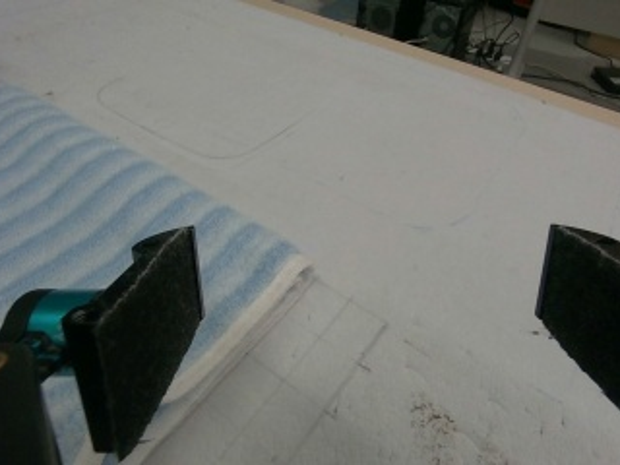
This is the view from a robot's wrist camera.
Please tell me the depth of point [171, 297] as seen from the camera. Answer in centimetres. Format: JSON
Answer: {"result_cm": 9.0}
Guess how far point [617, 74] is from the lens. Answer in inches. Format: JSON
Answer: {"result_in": 70.7}
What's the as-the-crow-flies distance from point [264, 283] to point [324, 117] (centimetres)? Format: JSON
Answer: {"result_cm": 15.5}
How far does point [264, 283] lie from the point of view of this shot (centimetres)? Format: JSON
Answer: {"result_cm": 19.6}
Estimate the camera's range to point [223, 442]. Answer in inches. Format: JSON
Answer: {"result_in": 5.8}
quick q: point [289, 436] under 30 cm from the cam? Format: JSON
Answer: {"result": true}
